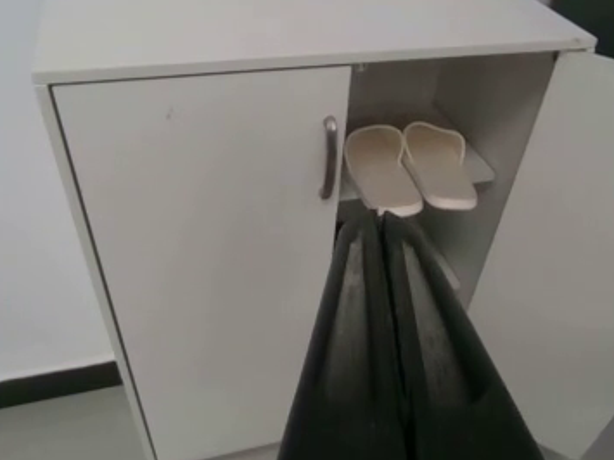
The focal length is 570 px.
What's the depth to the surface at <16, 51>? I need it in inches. It's 25.9 inches away.
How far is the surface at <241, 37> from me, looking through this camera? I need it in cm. Its depth is about 47.6 centimeters.
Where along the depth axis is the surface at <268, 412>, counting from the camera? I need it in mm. Around 783 millimeters.
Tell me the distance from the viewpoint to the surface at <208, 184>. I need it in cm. 50.5 centimeters from the camera.
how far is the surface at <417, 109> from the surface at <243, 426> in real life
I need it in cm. Roughly 52.1 centimeters in a straight line.
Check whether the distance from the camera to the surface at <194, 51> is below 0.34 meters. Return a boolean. false
